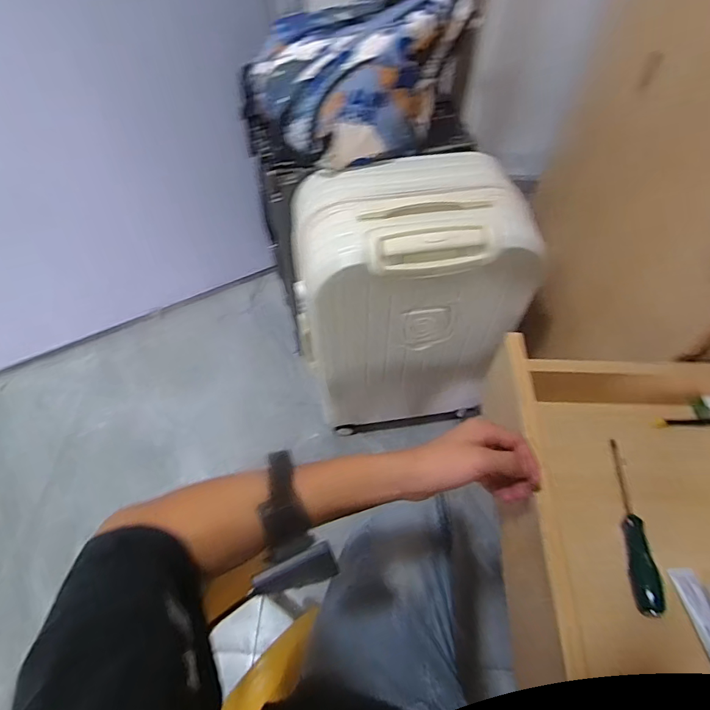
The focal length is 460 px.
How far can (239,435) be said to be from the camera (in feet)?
4.095

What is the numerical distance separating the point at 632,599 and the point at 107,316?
144.8 centimetres

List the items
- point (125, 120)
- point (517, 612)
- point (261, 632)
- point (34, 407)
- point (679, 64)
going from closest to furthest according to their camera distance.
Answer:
point (517, 612), point (679, 64), point (261, 632), point (125, 120), point (34, 407)

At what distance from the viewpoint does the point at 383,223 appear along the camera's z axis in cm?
70.6

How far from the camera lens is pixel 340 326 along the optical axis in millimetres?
826

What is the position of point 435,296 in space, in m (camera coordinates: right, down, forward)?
(0.140, -0.102, 0.794)

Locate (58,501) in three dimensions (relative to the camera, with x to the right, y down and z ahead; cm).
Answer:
(-74.1, 36.7, 114.0)

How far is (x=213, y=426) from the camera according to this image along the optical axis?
4.147 feet

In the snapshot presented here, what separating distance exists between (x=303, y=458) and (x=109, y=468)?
49.7 centimetres

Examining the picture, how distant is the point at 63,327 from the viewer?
1.341 meters

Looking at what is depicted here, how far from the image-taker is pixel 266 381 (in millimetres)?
1335

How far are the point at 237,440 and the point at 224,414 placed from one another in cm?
9.2

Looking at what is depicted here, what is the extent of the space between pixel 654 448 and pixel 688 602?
0.563 ft

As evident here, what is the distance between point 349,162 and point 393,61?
0.524ft

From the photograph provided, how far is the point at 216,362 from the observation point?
4.484 feet

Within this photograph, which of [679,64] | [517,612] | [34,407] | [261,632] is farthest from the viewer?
[34,407]

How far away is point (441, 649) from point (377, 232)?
1.886ft

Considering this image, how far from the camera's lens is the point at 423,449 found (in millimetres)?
404

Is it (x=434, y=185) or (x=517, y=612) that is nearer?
(x=517, y=612)

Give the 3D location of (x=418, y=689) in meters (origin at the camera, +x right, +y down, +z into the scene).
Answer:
(0.071, 0.374, 0.509)

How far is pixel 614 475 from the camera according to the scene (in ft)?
1.825

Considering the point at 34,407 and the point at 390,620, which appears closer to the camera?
the point at 390,620

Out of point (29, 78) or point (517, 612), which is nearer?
point (517, 612)
